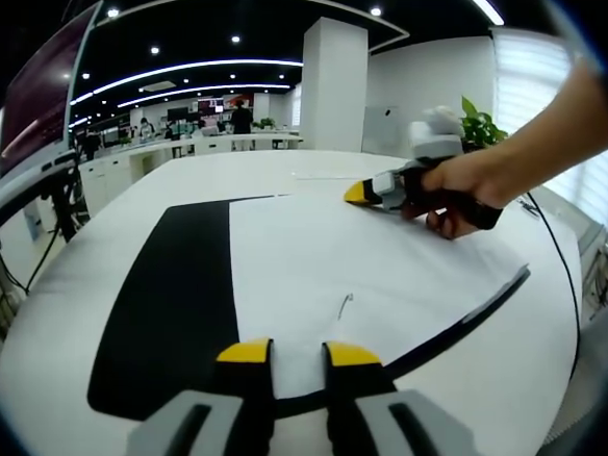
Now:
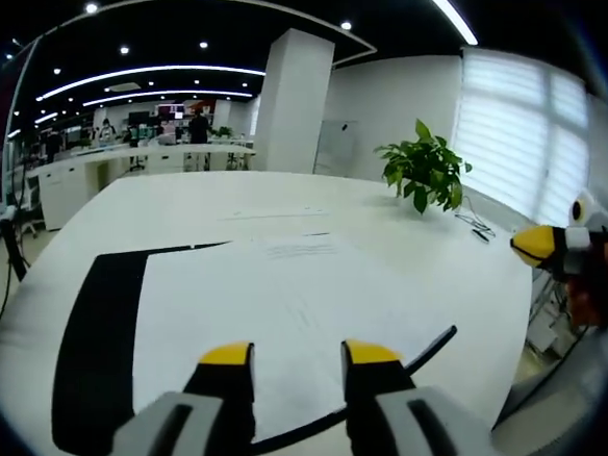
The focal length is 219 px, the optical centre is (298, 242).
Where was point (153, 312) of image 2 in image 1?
[248, 244]
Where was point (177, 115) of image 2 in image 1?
[217, 108]
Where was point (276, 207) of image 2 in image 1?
[344, 173]
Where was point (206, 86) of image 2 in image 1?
[243, 80]
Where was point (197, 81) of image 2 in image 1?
[233, 76]
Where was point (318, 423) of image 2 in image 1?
[446, 336]
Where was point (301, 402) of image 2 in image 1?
[430, 311]
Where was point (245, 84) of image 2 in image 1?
[282, 76]
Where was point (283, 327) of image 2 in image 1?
[392, 251]
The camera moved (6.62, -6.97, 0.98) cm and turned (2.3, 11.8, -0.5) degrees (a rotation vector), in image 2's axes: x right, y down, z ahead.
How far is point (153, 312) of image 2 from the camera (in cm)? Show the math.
Match in image 1: (248, 244)
Lens distortion: too large to triangulate
Depth: about 19.9 cm
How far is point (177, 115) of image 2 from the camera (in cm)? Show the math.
Match in image 1: (217, 108)
Lens distortion: too large to triangulate
Depth: about 372.6 cm
